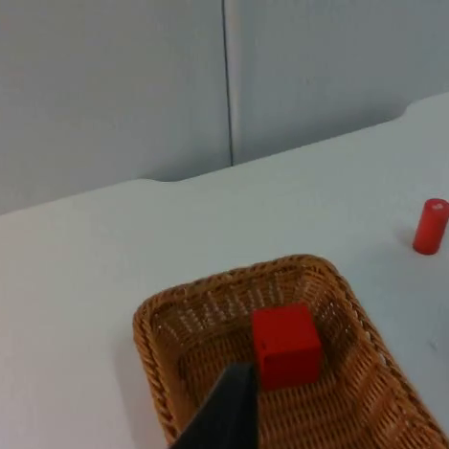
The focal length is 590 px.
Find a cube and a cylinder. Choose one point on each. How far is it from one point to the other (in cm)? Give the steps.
Cube: pixel (286, 342), depth ≈ 47.7 cm
Cylinder: pixel (437, 210), depth ≈ 61.0 cm
Offset in the image plane ≈ 19.6 cm
Depth offset = 61.0 - 47.7 = 13.3 cm
Distance = √(offset in the image plane² + depth offset²) = √(19.6² + 13.3²) = 23.7 cm
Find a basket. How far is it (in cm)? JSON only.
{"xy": [361, 412], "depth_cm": 48.9}
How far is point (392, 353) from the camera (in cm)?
55.1
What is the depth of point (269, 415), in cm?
48.6
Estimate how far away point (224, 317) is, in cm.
54.6
